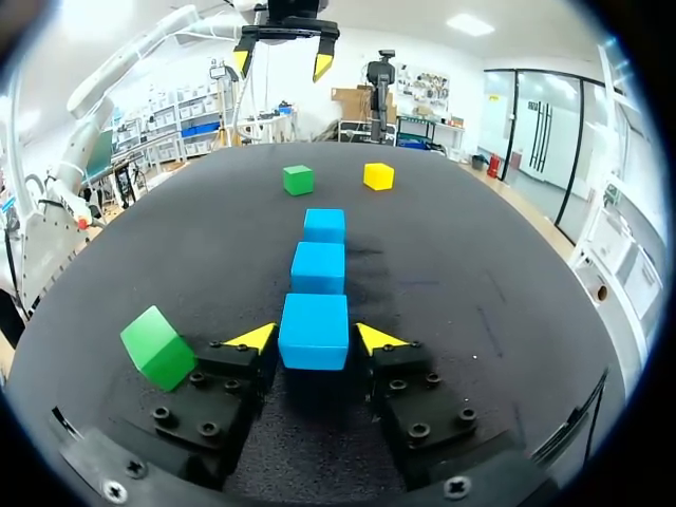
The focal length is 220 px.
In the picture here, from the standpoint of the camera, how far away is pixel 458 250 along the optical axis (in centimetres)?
18.5

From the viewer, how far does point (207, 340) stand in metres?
0.11

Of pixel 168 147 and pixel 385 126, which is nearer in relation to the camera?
pixel 385 126

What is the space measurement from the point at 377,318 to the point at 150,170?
17.102ft

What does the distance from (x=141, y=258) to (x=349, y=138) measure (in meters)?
3.75

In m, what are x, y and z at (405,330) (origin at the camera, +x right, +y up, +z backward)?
(0.050, -0.051, -0.122)

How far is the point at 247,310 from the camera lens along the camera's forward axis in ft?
0.44

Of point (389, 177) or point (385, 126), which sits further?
point (385, 126)

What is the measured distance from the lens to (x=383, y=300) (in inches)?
5.60

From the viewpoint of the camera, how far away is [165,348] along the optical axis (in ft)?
0.26

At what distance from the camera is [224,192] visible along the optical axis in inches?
11.41

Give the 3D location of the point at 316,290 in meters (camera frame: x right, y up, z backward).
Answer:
(-0.004, -0.026, -0.127)

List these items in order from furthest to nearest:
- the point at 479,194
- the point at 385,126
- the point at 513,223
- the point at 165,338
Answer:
the point at 385,126
the point at 479,194
the point at 513,223
the point at 165,338

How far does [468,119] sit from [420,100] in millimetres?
1200

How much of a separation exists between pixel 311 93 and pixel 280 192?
4.25 metres

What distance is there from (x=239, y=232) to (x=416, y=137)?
4318 millimetres

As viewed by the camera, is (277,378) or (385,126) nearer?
(277,378)

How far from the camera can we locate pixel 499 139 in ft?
10.10

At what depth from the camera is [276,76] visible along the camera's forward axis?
3276 mm

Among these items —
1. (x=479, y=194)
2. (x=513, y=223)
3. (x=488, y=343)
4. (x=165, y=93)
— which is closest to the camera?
(x=488, y=343)

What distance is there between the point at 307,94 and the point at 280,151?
4000 millimetres

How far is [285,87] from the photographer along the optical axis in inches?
134.12

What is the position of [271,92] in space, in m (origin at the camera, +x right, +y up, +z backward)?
(-0.974, 2.930, -3.456)
